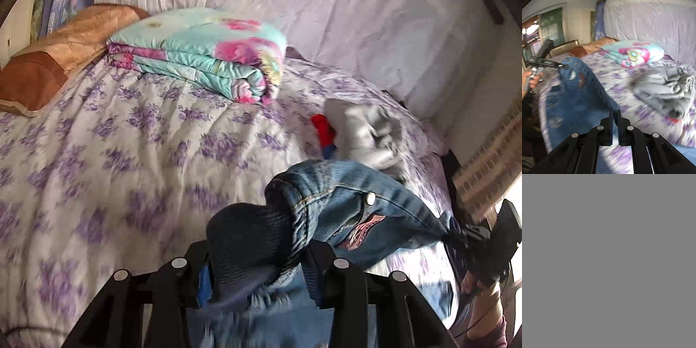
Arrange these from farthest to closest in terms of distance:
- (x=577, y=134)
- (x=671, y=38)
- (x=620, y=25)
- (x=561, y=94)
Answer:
1. (x=620, y=25)
2. (x=671, y=38)
3. (x=561, y=94)
4. (x=577, y=134)

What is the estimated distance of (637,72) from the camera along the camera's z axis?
464 millimetres

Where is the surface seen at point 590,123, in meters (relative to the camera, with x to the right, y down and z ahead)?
(-0.057, 0.107, 0.222)

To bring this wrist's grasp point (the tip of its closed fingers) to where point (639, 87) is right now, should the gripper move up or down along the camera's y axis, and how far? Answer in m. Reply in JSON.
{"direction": "up", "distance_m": 0.042}

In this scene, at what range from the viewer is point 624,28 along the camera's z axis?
777 millimetres

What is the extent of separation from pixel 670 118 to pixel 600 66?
1.572 ft

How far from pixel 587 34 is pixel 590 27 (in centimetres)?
17.3

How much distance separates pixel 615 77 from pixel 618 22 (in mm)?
824

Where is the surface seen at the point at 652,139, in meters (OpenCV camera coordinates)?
(0.039, 0.048, 0.056)

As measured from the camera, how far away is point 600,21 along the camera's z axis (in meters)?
1.102

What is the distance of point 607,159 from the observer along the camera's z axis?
154 millimetres

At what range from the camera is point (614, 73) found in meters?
0.442

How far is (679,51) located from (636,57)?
0.401 meters

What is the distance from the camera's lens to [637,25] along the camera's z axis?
629mm

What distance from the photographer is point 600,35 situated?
4.050 feet

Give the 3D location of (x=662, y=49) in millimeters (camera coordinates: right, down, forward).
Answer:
(470, -353, 573)

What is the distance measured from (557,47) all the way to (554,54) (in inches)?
5.33

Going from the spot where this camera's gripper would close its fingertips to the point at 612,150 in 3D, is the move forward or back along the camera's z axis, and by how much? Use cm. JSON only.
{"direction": "forward", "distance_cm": 4.7}

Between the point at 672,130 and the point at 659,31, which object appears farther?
the point at 659,31

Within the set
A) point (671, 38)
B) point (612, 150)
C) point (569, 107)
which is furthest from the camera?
point (671, 38)

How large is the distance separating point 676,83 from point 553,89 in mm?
543

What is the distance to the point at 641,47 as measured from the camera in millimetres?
520

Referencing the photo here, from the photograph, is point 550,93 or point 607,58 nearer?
point 550,93

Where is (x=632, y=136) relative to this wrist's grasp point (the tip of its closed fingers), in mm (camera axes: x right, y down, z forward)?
(11, 4, -61)

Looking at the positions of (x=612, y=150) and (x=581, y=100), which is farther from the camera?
(x=581, y=100)

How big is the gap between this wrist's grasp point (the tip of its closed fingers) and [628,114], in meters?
0.159

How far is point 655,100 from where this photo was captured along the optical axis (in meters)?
0.256
